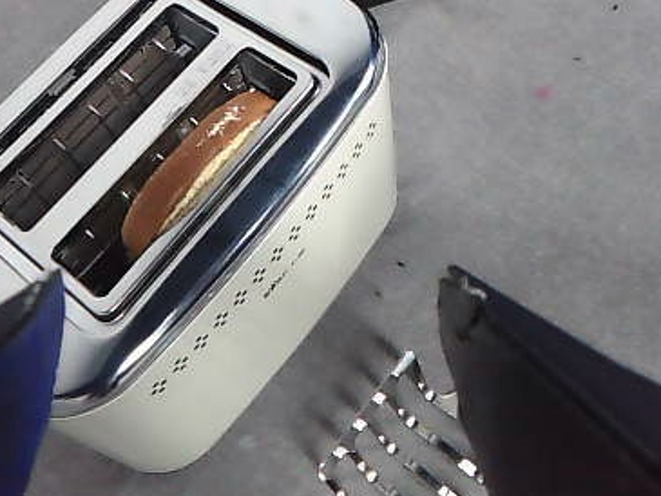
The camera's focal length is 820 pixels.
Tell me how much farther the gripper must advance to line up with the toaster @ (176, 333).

18.3cm

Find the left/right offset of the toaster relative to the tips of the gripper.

Left by 3.2cm

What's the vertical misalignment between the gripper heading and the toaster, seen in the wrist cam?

Down by 13.2cm

